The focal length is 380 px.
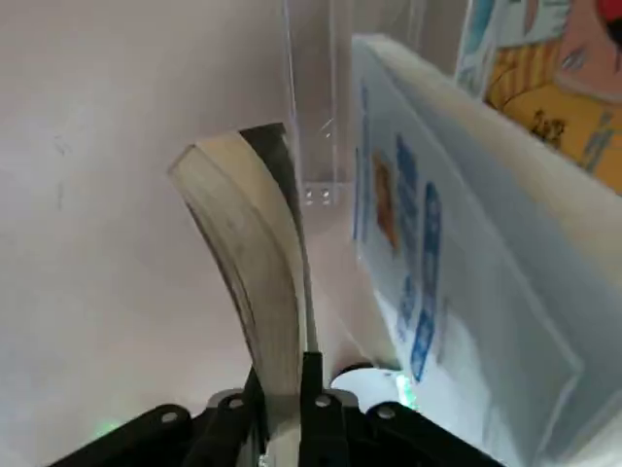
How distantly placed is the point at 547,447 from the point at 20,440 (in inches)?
53.37

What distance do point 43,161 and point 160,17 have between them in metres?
0.225

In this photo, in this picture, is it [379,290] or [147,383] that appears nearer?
[379,290]

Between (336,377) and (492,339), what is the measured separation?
62.1cm

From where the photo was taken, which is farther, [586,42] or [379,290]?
[379,290]

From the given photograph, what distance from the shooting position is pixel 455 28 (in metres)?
0.303

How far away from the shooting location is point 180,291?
0.558 meters

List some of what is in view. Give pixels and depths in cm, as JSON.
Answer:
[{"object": "book", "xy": [255, 255], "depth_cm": 12.5}, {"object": "blue-and-white illustrated booklet", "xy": [436, 243], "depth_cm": 16.7}]

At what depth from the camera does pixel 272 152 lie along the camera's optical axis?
5.54 inches

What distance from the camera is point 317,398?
0.369ft

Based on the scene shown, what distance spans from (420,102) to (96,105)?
0.340 metres

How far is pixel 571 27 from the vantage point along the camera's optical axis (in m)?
0.113

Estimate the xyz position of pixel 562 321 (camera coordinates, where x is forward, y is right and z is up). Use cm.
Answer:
(9.8, 6.5, -2.3)

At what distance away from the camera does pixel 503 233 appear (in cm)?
11.8

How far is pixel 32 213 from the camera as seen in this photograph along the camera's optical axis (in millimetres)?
470

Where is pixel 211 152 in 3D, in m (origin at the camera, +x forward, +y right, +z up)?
(0.121, -0.032, 0.027)

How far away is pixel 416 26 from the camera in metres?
0.305

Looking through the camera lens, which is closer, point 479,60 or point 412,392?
point 479,60
